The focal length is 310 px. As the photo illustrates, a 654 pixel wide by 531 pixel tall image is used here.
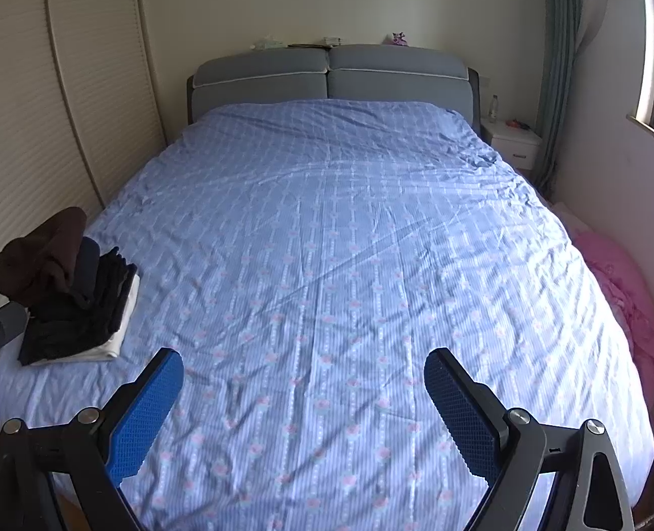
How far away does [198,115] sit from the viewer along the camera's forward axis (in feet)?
5.74

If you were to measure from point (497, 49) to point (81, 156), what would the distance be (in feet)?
9.26

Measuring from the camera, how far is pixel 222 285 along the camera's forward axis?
0.68 meters

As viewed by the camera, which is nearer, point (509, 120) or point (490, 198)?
point (490, 198)

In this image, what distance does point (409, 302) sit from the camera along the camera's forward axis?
644 millimetres

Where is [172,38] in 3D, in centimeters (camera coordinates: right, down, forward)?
(-111.5, -170.1, 165.3)

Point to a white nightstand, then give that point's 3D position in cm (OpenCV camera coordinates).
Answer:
[512,142], at (127.7, -81.6, 173.0)

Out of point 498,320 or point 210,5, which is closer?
point 498,320

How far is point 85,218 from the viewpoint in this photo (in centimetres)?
52.6

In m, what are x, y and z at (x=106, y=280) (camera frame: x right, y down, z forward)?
(-0.484, 0.037, 0.561)

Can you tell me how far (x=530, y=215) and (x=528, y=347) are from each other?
561mm

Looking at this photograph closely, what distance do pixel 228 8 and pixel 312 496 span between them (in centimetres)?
250.9

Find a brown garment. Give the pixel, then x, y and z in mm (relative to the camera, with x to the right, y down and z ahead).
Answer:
(41, 251), at (-519, -23, 392)

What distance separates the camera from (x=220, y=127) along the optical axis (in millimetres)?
1469

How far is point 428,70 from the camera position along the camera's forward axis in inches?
61.76

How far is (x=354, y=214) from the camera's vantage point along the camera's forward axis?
867 mm

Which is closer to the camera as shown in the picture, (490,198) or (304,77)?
(490,198)

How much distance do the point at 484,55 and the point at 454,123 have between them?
2.754 feet

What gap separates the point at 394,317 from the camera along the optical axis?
2.023ft

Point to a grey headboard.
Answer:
(330, 74)

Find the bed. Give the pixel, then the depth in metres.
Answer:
[350,266], 0.722 metres
